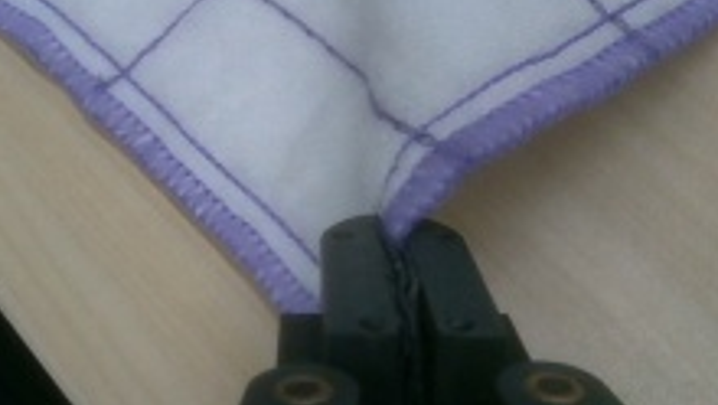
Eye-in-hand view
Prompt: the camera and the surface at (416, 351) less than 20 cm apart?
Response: yes

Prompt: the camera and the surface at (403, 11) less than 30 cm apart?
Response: yes

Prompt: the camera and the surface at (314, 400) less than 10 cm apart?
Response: yes

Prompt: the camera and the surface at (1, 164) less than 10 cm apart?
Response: no

